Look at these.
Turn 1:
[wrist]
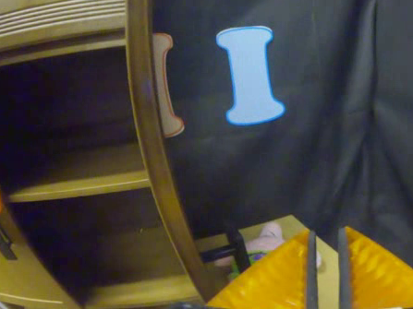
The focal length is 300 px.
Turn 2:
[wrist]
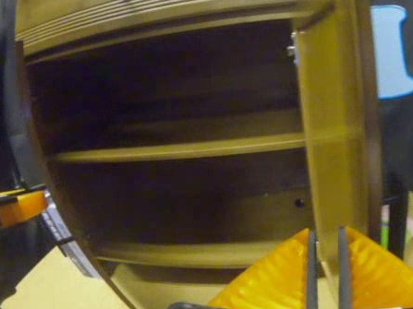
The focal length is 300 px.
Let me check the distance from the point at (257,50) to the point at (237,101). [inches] About 6.0 inches
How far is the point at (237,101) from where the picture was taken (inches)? About 28.8 inches
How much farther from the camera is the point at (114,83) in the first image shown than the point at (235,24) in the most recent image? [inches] 10.4 inches
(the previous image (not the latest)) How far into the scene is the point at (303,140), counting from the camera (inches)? About 34.8 inches
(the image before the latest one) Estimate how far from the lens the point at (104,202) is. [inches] About 31.3 inches
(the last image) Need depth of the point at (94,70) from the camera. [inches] About 29.0 inches
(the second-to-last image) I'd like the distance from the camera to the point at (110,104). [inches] About 25.9 inches
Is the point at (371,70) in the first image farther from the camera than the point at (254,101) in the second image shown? Yes
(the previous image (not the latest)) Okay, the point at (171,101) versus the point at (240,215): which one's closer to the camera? The point at (171,101)
